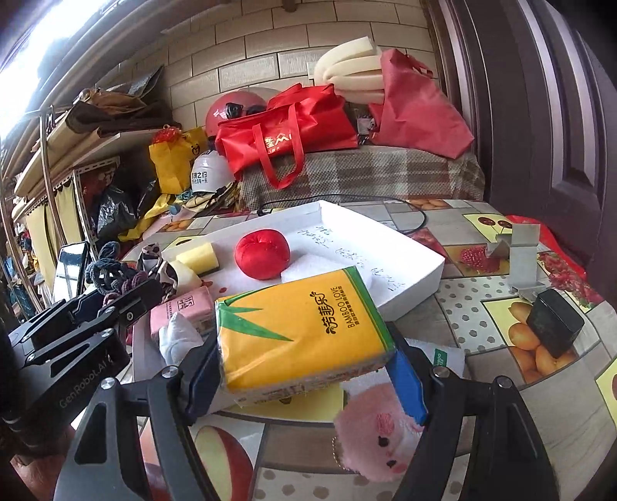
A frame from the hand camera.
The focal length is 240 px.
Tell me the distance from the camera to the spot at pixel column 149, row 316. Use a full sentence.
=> From where the picture was taken, the spot at pixel column 149, row 316 is about 21cm away.
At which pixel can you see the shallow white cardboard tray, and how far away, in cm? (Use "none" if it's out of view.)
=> column 409, row 266, 25cm
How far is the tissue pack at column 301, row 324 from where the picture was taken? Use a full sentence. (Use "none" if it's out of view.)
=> From where the picture was taken, the tissue pack at column 301, row 324 is about 10cm away.
